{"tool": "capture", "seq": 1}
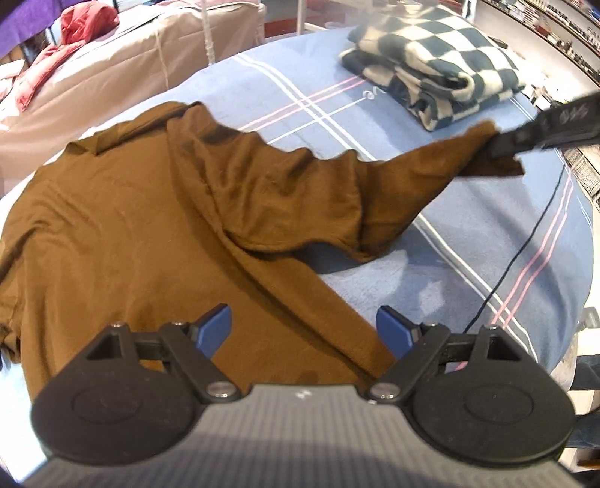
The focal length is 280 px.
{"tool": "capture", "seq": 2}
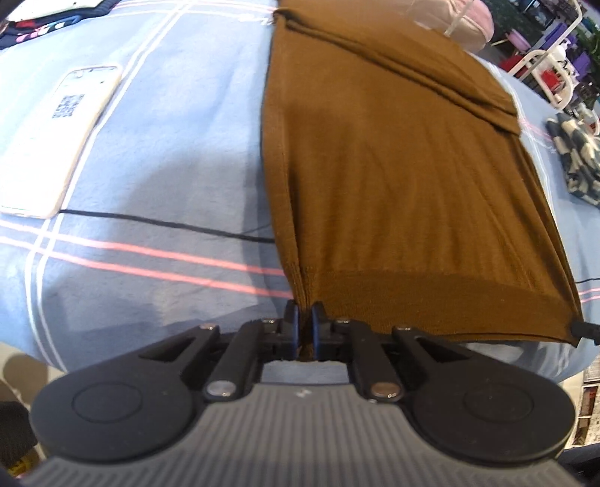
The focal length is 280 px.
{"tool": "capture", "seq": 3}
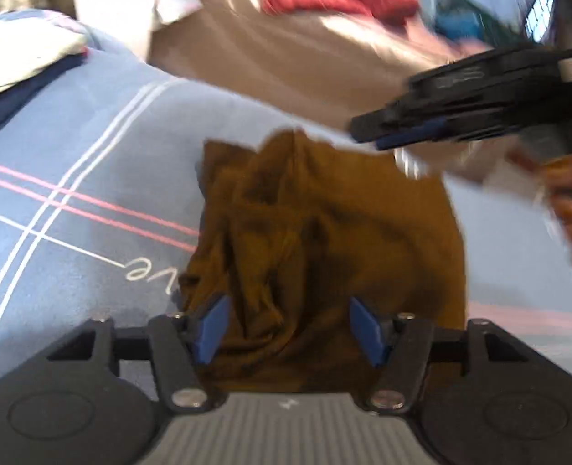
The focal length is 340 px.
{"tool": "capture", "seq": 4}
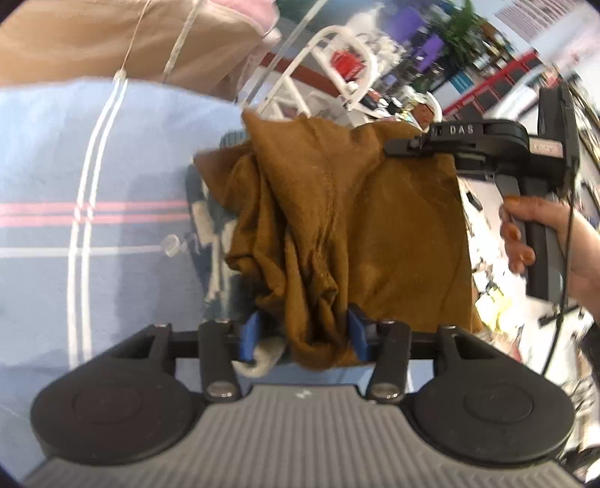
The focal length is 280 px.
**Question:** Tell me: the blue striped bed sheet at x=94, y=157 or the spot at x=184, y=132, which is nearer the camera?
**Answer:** the blue striped bed sheet at x=94, y=157

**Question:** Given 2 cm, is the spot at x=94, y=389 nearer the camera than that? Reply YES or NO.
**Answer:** NO

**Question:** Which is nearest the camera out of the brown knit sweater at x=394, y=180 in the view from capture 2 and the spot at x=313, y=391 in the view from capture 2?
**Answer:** the spot at x=313, y=391 in the view from capture 2

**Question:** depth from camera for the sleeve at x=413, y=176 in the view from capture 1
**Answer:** 18.4 cm

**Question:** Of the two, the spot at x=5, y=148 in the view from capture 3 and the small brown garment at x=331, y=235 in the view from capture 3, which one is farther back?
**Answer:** the spot at x=5, y=148 in the view from capture 3

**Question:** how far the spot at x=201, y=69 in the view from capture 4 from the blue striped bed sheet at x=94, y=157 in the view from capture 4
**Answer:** 92.9 cm

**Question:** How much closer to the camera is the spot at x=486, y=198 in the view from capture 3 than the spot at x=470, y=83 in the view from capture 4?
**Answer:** 163.8 cm

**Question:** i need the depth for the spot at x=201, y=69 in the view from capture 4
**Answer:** 91.6 cm

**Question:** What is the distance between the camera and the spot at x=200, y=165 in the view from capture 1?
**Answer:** 27.0 cm

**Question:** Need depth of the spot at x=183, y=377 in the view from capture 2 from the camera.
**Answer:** 6.4 cm

